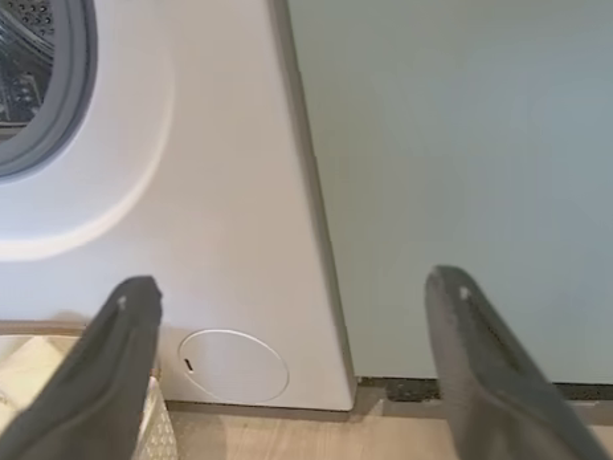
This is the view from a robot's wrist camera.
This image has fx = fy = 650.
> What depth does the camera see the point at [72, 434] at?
0.072 m.
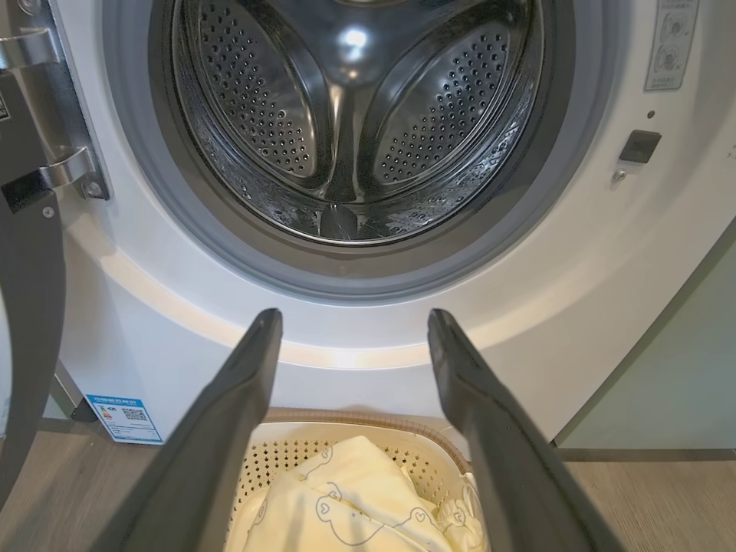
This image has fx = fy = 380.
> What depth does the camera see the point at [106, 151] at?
0.263 m.
